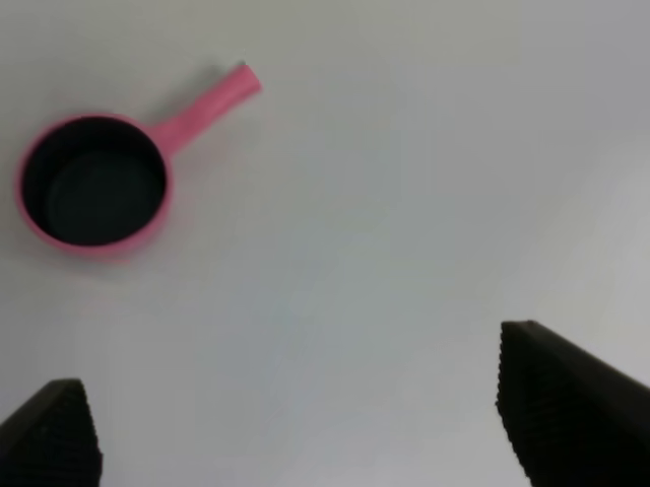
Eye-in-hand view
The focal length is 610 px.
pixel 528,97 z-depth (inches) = 17.5
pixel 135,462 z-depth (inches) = 13.8
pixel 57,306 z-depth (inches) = 14.3
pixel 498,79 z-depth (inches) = 17.5
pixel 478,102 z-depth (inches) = 17.2
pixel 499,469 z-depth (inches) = 14.9
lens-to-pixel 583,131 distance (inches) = 17.5
